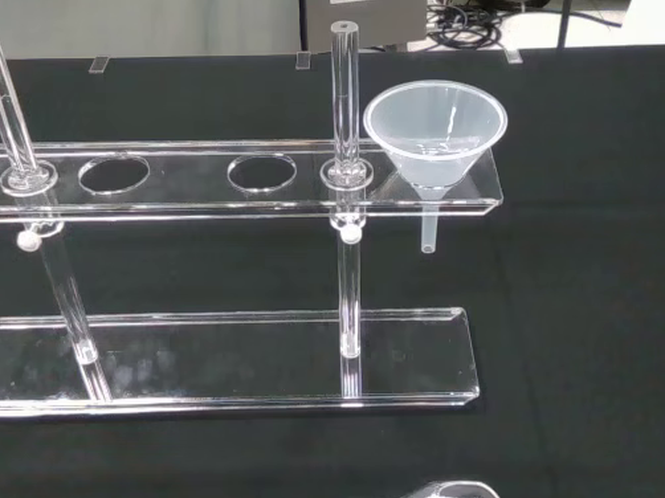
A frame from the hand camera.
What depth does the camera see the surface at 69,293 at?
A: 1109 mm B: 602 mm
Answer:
B
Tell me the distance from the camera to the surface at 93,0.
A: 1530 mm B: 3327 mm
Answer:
A
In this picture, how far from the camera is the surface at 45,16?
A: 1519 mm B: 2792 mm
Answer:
A
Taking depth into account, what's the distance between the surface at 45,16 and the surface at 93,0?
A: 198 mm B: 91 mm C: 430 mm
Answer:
B
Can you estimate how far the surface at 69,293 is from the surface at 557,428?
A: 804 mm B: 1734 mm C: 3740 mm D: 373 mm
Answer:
D
